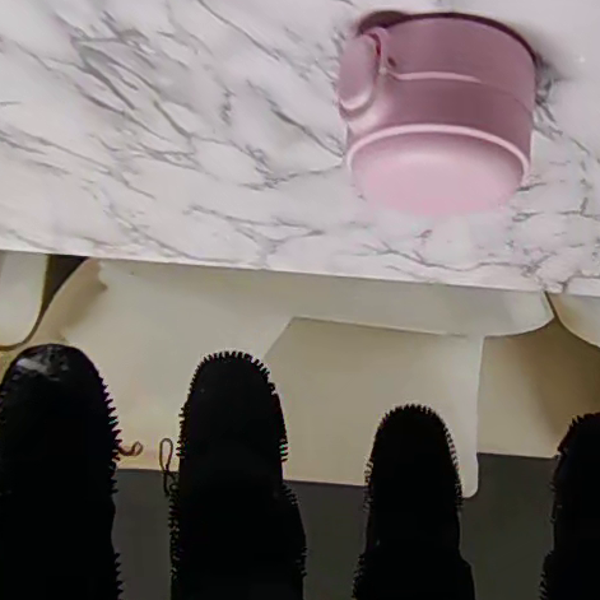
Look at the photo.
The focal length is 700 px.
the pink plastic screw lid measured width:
6.0 centimeters
